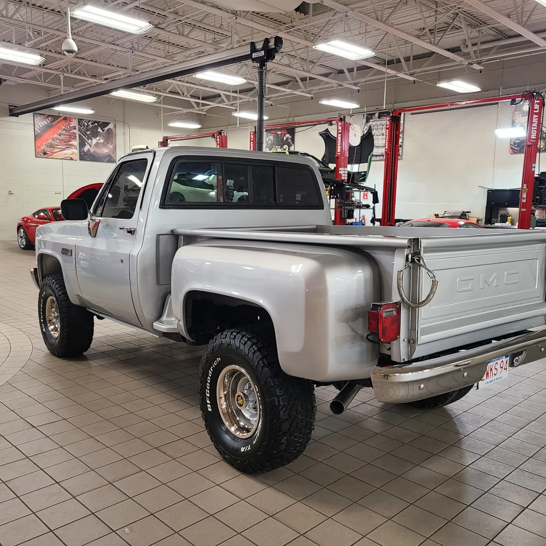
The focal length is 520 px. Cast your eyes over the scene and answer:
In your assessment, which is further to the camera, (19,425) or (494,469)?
(19,425)

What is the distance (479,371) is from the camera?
2613mm

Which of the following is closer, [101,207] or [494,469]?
[494,469]

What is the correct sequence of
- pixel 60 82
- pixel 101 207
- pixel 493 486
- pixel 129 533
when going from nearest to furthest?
pixel 129 533 < pixel 493 486 < pixel 101 207 < pixel 60 82

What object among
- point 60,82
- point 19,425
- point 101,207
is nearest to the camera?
point 19,425

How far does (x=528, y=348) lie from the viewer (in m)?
2.94

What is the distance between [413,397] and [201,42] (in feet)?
42.3

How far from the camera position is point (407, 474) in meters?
3.04

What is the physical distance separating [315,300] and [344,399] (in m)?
0.61

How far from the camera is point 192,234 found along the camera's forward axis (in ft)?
11.6

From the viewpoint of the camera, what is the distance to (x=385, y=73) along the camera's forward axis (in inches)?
677

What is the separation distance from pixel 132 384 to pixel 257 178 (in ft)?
6.82

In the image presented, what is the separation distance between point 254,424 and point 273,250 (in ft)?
3.41

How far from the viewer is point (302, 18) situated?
40.0ft

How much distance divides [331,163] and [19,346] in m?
16.1

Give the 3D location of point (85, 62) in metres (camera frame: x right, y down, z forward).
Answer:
(-5.44, -6.10, 14.98)

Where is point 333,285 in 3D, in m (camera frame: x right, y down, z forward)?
(0.28, 0.06, 2.43)

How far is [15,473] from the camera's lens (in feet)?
9.81

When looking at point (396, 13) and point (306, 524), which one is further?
point (396, 13)

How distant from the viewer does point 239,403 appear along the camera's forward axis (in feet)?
10.3

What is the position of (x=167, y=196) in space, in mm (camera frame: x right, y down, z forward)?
(-774, -565, 3809)

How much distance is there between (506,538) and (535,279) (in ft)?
5.07

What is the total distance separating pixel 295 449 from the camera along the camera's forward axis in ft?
9.26
